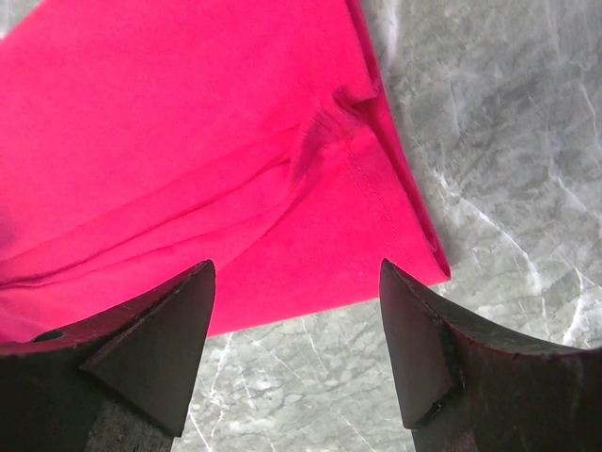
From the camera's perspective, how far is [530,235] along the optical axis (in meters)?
0.176

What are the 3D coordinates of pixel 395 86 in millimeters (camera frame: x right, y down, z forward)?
(39, -62, 165)

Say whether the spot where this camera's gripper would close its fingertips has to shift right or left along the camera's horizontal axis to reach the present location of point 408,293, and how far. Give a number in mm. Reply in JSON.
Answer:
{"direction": "right", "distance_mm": 34}

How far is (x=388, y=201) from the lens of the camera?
0.186 metres

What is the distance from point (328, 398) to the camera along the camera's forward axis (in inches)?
10.62

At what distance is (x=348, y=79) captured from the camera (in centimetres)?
15.7

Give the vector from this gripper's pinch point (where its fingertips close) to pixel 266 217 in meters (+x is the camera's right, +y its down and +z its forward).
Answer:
(-0.019, -0.022, 0.061)

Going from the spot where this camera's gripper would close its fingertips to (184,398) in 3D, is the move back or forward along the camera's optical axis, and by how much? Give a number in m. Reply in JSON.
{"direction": "back", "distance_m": 0.036}

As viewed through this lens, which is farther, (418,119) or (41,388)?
(418,119)

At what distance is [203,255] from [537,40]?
0.671ft

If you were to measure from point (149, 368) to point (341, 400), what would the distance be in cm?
21.0

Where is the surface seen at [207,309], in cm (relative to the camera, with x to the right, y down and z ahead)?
(-3.8, 3.2, 13.7)

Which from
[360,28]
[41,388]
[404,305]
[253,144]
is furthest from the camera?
[253,144]

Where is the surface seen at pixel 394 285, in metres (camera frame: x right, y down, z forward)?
(0.028, 0.020, 0.121)

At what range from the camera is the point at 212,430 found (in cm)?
33.7

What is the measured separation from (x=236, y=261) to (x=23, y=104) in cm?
16.5

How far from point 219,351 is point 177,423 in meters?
0.182

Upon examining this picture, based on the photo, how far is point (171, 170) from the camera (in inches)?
8.41

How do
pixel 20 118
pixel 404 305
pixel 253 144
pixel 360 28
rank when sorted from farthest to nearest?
pixel 20 118 → pixel 253 144 → pixel 360 28 → pixel 404 305

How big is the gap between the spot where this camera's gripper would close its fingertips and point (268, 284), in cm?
9.0

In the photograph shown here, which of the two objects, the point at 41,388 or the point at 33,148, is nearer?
the point at 41,388

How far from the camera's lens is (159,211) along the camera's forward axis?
9.16 inches

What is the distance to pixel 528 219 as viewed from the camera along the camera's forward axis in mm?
173

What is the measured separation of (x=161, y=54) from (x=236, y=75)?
4.4 centimetres

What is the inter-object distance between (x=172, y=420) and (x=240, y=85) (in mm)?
141

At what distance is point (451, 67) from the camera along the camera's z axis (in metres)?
0.156

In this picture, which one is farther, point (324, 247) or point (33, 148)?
point (33, 148)
